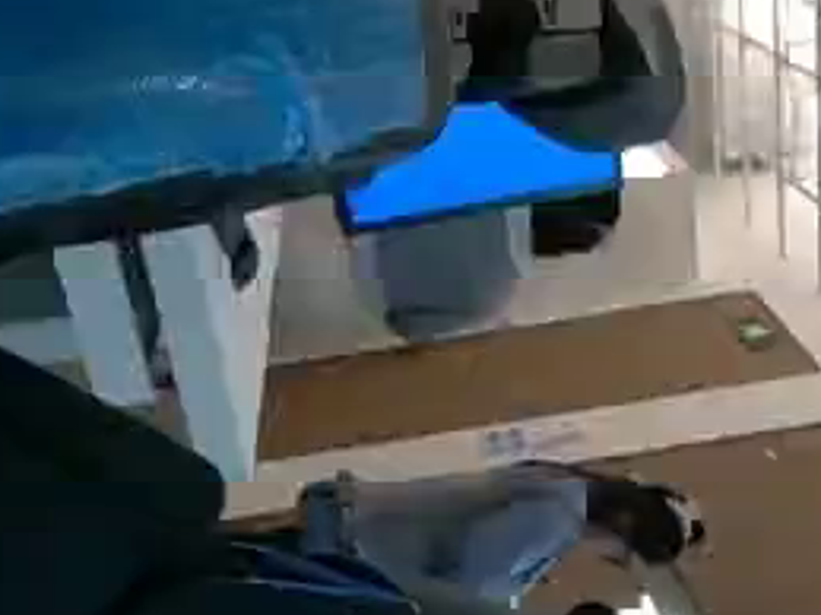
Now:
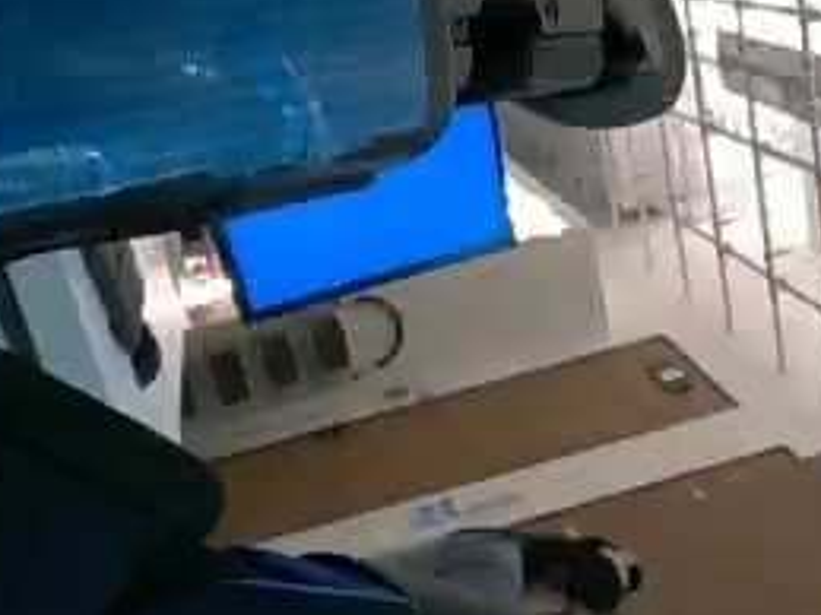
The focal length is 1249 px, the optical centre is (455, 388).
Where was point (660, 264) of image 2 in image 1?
[759, 218]
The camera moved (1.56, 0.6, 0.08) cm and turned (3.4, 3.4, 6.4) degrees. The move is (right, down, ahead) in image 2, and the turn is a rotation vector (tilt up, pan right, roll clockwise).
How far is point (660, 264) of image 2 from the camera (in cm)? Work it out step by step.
Match in image 1: (759, 218)
Lens distortion: small
Without the rotation = (759, 218) rotated by (-3.4, -3.4, -6.4) degrees = (664, 266)
Disparity in x = 664 - 660 = 4 px, too small to triangulate
Depth by eye ≈ 491.4 cm
